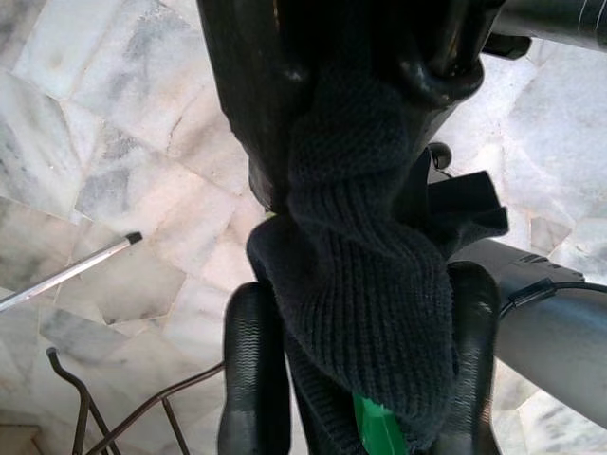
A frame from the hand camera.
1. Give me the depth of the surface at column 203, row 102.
0.795 m
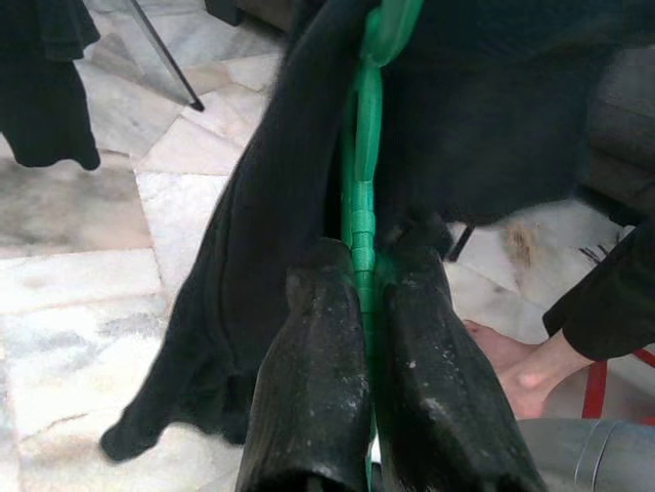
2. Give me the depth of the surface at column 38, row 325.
0.744 m
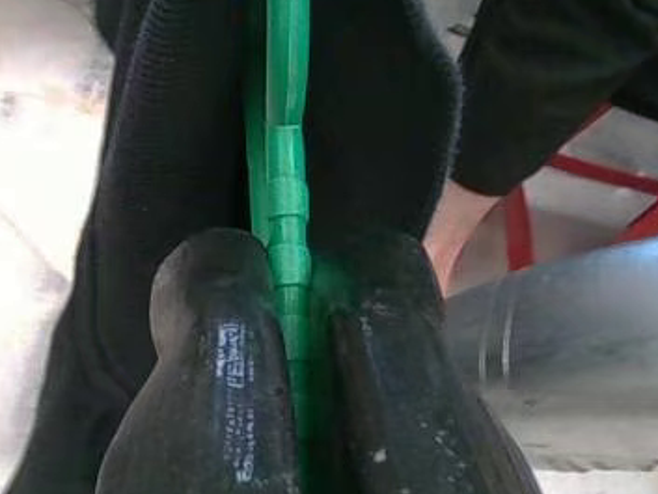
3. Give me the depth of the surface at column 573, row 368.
0.307 m
